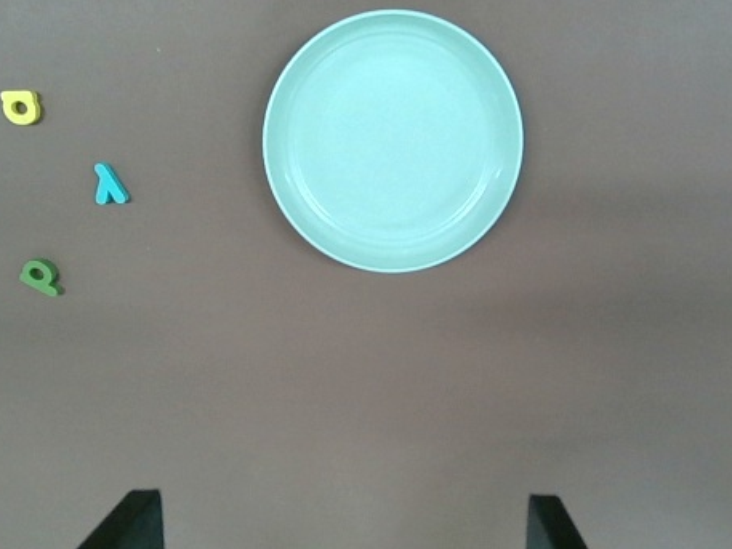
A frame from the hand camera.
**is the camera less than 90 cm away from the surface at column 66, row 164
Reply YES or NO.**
YES.

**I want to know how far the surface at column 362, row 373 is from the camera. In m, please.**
0.565 m.

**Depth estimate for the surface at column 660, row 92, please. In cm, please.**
48.4 cm.

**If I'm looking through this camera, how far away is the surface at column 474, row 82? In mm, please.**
469 mm.

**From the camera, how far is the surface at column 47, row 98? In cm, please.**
48.7 cm.

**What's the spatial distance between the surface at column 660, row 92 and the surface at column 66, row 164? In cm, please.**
47.7 cm.

